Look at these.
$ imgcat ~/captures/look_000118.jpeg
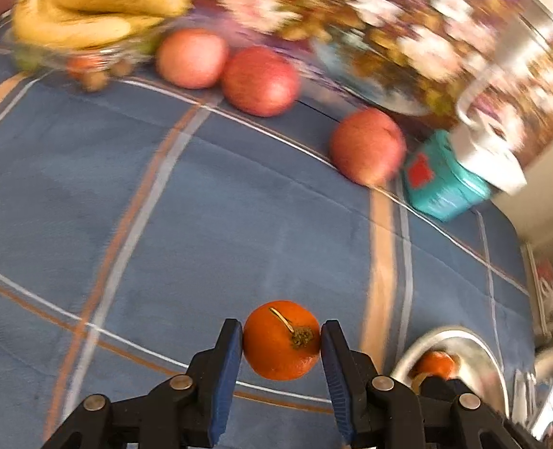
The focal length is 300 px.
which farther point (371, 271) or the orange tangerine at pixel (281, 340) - point (371, 271)
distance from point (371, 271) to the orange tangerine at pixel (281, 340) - 157 mm
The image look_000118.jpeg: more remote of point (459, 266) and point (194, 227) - point (459, 266)
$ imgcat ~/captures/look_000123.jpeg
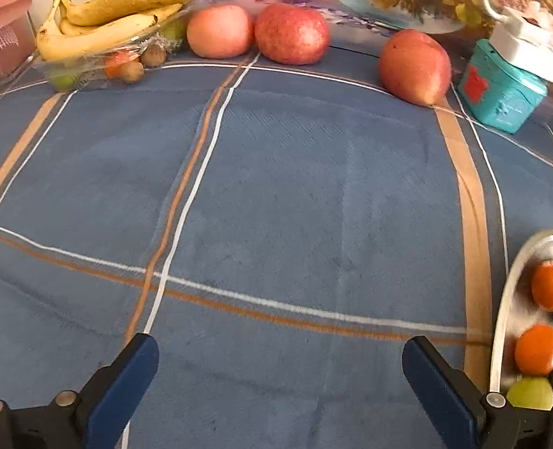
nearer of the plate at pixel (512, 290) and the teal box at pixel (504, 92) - the plate
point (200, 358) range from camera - 140 mm
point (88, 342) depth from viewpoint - 137 mm
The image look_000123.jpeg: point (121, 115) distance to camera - 230 mm
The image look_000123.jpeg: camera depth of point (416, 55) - 213 mm
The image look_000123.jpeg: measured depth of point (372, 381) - 136 mm
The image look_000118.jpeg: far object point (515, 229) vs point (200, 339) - point (515, 229)
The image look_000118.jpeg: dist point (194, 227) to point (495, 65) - 379 mm
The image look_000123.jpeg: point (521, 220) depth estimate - 185 mm
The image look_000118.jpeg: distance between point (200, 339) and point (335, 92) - 301 mm
